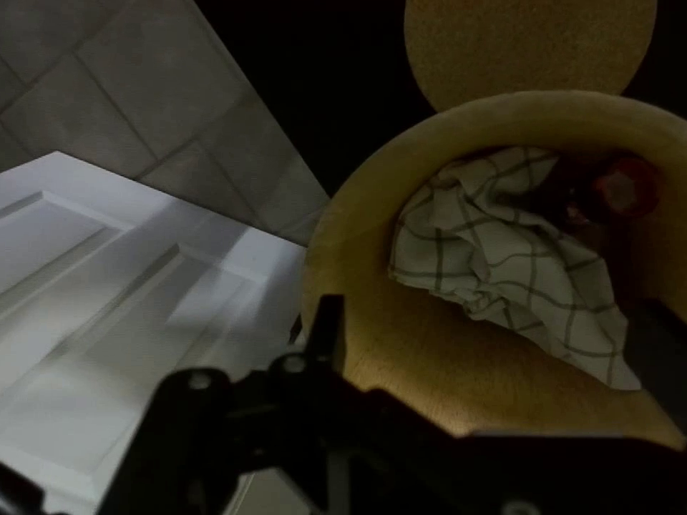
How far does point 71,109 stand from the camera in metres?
1.319

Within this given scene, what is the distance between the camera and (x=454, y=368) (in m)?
0.447

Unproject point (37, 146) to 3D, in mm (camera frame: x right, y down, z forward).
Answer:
(-764, -278, 1390)

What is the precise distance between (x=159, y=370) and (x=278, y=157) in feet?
1.892

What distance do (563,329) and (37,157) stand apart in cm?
141.9

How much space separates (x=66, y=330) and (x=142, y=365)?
14.1 cm

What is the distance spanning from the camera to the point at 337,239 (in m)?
0.342

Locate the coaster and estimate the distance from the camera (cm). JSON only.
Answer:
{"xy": [529, 50], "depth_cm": 39.3}

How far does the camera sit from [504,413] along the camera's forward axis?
0.416 m

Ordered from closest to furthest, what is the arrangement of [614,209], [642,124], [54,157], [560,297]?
[642,124] < [614,209] < [560,297] < [54,157]

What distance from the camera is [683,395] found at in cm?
12.4

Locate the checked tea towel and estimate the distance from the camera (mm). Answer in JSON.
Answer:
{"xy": [519, 265], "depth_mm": 378}

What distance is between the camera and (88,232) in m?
1.149

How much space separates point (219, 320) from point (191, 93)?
543 millimetres

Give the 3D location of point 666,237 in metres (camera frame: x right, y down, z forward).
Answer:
(0.232, -0.015, 0.360)

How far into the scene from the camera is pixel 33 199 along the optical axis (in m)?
1.188

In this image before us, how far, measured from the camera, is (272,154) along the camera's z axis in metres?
1.259

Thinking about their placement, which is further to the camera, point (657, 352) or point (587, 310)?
point (587, 310)

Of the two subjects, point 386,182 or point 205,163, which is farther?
point 205,163
